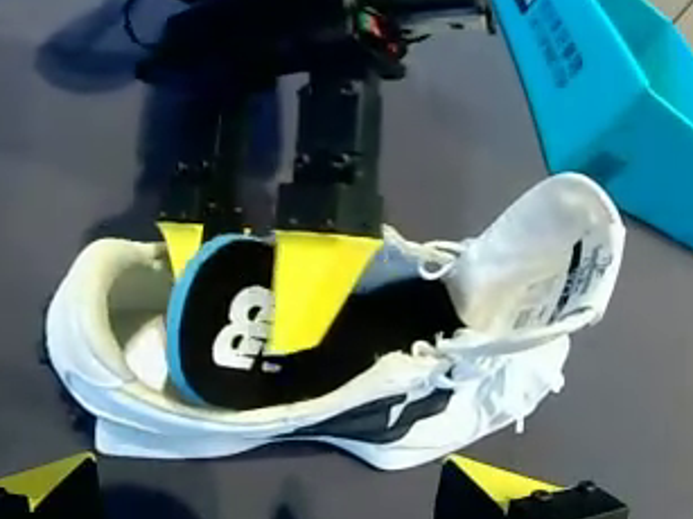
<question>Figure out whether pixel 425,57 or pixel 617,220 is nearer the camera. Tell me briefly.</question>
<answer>Between pixel 617,220 and pixel 425,57, the lens is nearest to pixel 617,220.</answer>
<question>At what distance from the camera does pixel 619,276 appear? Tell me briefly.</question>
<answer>The z-distance from the camera to pixel 619,276 is 41.5 cm.</answer>
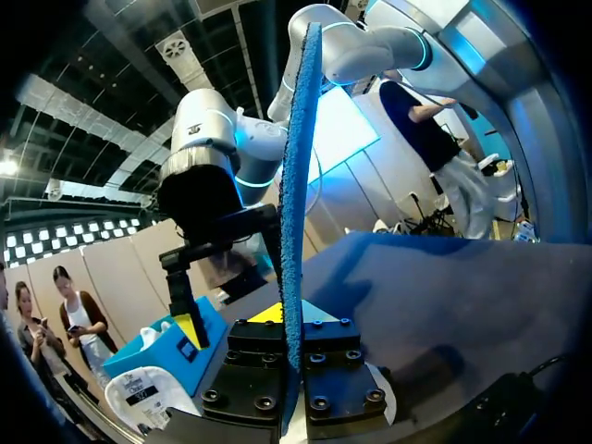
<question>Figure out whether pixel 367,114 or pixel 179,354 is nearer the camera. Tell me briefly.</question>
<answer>Between pixel 179,354 and pixel 367,114, the lens is nearest to pixel 179,354.</answer>
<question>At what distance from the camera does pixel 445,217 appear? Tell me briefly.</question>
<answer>The z-distance from the camera to pixel 445,217 is 186.0 cm.</answer>
